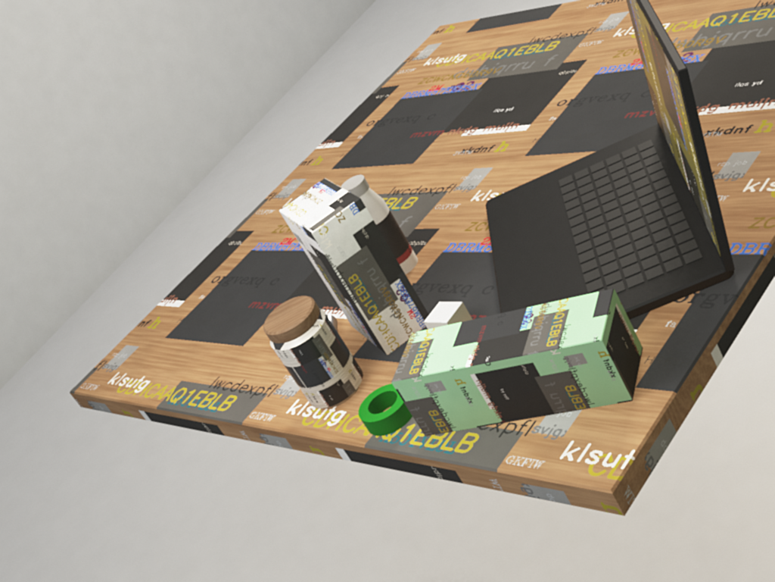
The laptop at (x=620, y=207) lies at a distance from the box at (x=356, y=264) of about 0.28 meters.
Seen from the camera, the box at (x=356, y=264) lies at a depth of 1.22 meters.
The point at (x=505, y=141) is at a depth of 1.54 meters.
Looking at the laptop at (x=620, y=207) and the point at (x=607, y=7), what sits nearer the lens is the laptop at (x=620, y=207).
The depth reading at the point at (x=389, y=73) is 4.24 meters.
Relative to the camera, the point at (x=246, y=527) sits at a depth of 2.48 meters.
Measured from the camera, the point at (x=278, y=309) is 1.22 meters away.
